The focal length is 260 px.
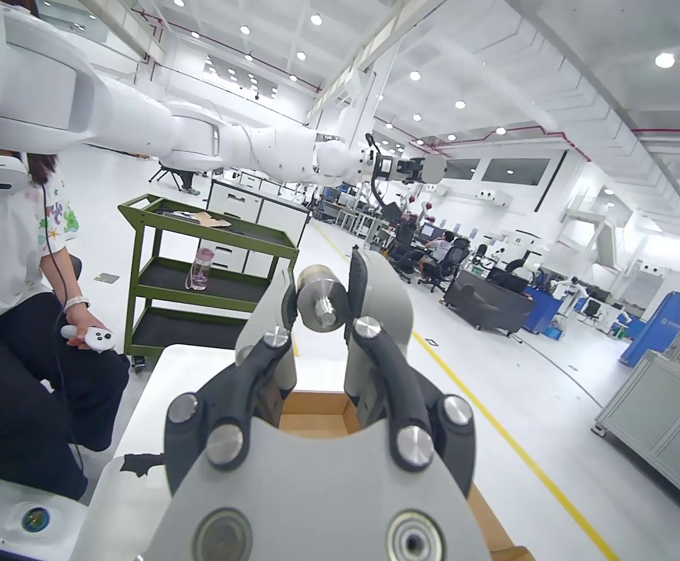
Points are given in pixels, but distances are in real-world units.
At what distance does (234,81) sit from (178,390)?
25.031ft

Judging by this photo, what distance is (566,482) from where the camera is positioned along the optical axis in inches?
51.06

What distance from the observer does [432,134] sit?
6103 millimetres

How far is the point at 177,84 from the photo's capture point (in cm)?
588.4

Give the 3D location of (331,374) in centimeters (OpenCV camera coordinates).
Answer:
(-0.6, 30.0, 71.7)

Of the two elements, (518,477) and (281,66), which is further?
(281,66)

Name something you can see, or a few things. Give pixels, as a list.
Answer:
- metal cylinder (320, 311)

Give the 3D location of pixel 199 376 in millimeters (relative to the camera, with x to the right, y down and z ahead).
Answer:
(-312, 250, 581)

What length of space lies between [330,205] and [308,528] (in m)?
6.08

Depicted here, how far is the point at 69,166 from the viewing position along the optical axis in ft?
11.34

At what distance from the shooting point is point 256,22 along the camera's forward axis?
468.8 centimetres

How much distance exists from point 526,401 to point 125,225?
4035 millimetres

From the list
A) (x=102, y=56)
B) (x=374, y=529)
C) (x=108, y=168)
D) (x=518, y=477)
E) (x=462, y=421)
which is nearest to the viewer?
(x=374, y=529)

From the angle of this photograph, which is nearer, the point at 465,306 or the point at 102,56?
the point at 465,306

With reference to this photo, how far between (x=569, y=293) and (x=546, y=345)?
61.02 inches

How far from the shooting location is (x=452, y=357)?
223.8 cm

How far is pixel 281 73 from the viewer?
19.902 ft

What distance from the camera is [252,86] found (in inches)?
239.65
